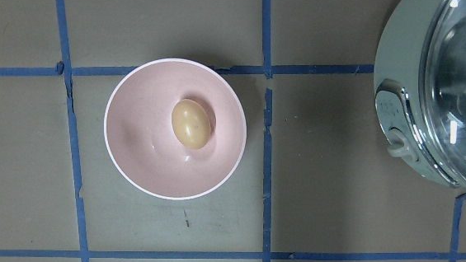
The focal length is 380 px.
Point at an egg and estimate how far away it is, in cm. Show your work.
Position in the image: (191, 125)
Edge pixels: (182, 99), (199, 149)
Apparent size = √((199 - 182)² + (149 - 99)²) = 53 px
Physical size ≈ 5.9 cm
Distance = focal length · physical size / apparent size = 380 · 5.9 / 53 = 42.3 cm
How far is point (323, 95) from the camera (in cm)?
45.3
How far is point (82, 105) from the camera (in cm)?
46.5
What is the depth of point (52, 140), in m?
0.474
